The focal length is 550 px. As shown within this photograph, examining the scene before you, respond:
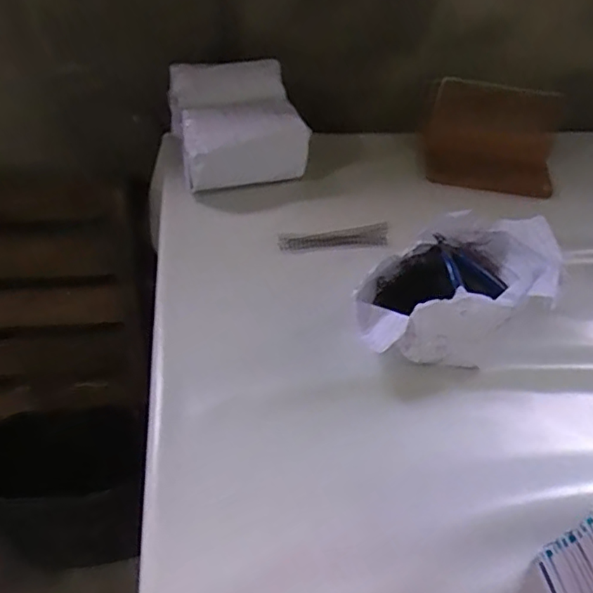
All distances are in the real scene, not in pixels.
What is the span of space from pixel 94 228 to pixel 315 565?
2.654ft

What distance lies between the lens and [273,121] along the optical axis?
0.806 meters

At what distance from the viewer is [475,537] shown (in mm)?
535

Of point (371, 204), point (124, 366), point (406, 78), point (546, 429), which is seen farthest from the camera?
point (124, 366)

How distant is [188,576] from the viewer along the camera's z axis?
499 millimetres

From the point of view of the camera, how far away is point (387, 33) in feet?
3.160

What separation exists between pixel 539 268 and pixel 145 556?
52.9cm

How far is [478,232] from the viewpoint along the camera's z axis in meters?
0.711

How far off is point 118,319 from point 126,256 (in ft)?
0.482

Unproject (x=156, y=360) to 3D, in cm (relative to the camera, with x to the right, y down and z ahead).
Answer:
(-16.0, 7.3, 63.0)

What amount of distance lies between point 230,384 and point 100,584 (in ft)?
2.616

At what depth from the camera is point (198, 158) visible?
30.40 inches

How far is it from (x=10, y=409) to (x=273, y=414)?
0.869m

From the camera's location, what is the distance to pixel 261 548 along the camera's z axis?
52.5cm

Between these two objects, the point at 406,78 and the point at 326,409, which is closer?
the point at 326,409

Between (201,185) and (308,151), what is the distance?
168mm

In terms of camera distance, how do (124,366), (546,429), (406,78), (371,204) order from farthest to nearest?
(124,366), (406,78), (371,204), (546,429)

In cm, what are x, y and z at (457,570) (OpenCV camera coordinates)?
(15.0, 25.6, 51.5)

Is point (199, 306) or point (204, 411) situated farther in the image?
point (199, 306)

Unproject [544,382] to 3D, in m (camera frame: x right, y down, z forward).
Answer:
(0.295, 0.103, 0.658)

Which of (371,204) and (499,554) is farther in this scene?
(371,204)

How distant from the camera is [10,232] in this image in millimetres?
1075

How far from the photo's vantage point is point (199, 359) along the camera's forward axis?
0.654 meters
